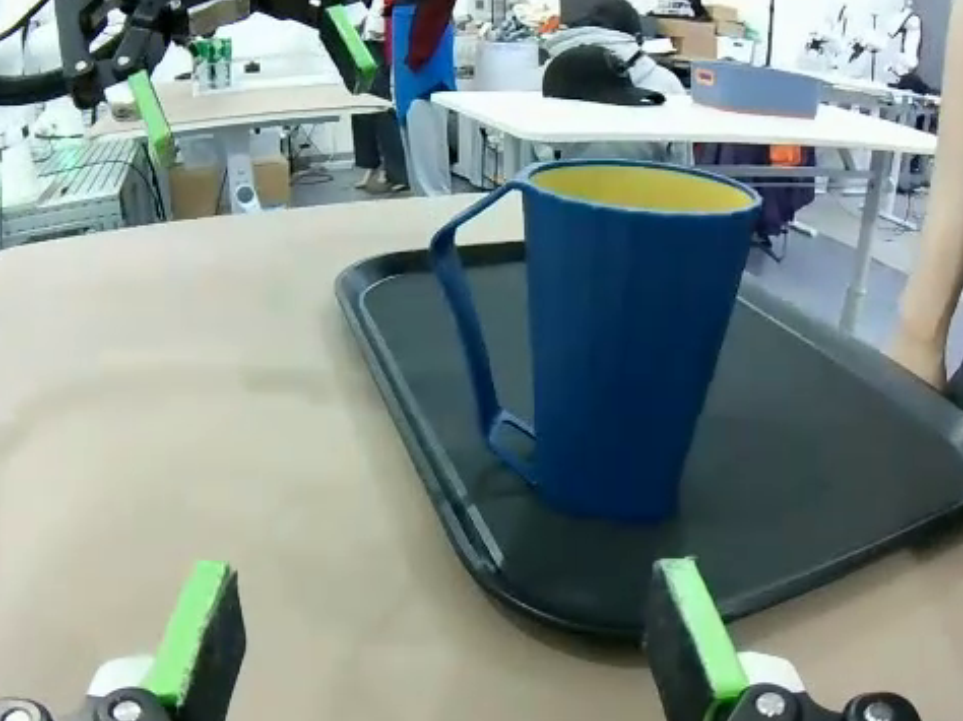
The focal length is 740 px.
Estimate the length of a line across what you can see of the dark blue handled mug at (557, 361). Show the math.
True size ≈ 12.4 cm
Endpoints: (525, 480), (613, 161)
Size in the image = √((613 − 525)² + (480 − 161)²) = 331 px
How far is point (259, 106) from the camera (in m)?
1.448
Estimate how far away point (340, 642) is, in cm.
21.4
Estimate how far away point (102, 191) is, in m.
1.370
